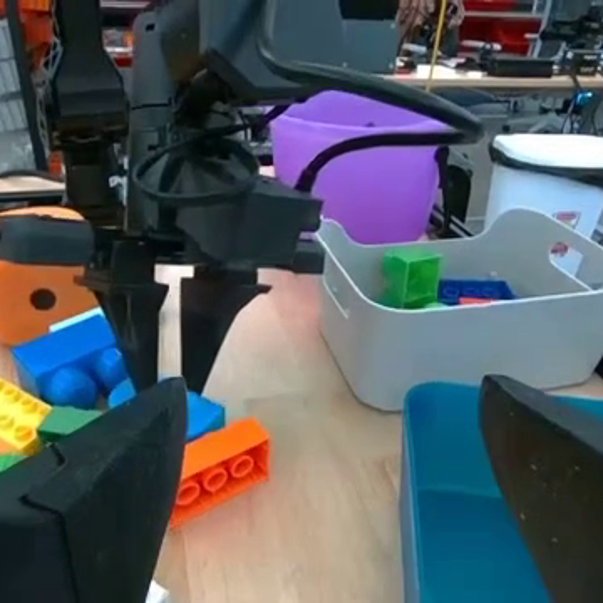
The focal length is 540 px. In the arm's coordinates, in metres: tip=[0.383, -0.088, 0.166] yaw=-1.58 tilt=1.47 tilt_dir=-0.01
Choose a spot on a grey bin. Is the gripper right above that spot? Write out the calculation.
Grey bin: pixel (535, 337)
Going straight down, the gripper lands: below the image
Gap right in the image ≈ 0.146 m
Gap up in the image ≈ 0.195 m
Image right, in the arm's axes = (cos(yaw), sin(yaw)) = (cos(-1.58), sin(-1.58)) = (-0.009, -1.000)
Image up, in the arm's axes = (-sin(yaw), cos(yaw)) = (1.000, -0.009)
Move = gap right × image right + gap up × image up = 0.146 × (-0.009, -1.000) + 0.195 × (1.000, -0.009) = (0.194, -0.148) m
Goal = tip + move = (0.383, -0.088) + (0.194, -0.148) = (0.577, -0.236) m
Length of the move = √(0.194² + (-0.148)²) = 0.244 m
Lined up (within 0.02 m)? 0.244 ≥ 0.02, so no
